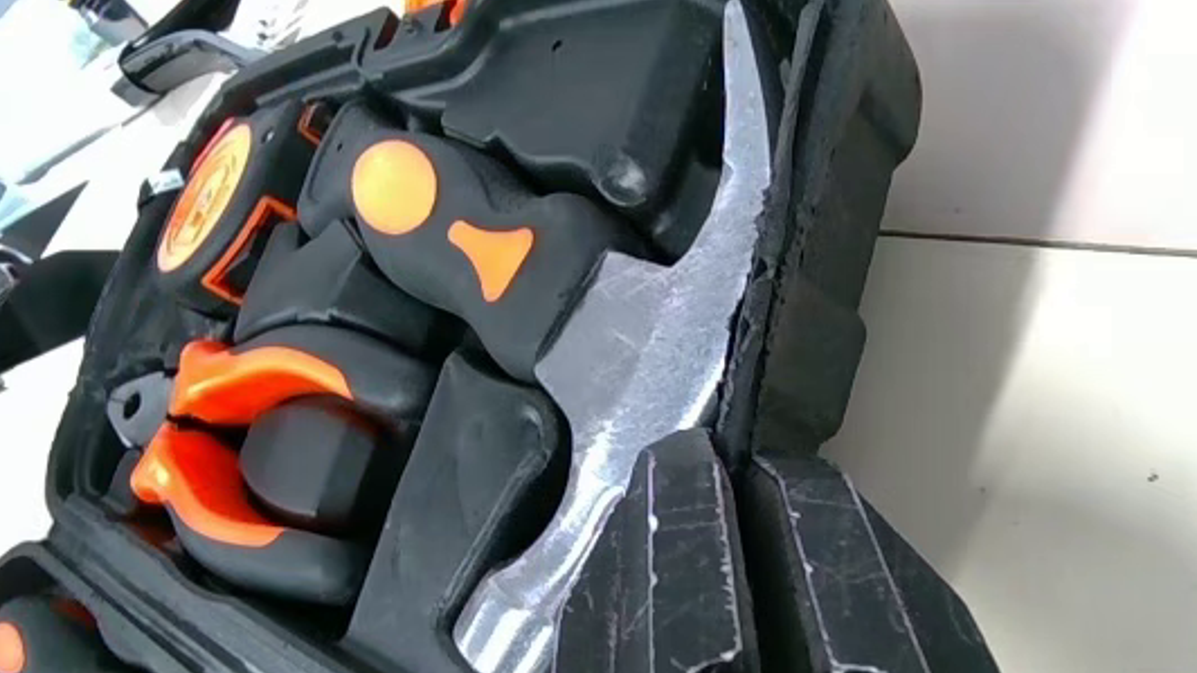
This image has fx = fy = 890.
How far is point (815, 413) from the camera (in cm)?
11.9
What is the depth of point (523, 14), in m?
0.16
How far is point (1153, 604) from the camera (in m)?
0.10
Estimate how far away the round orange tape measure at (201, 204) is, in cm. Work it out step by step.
Actual size ≈ 4.4 cm
Edge pixels: (166, 271), (245, 124)
Apparent size = √((245 - 166)² + (271 - 124)²) = 167 px
Distance from the camera = focal length · actual size / apparent size = 890 · 4.4 / 167 = 23.4 cm
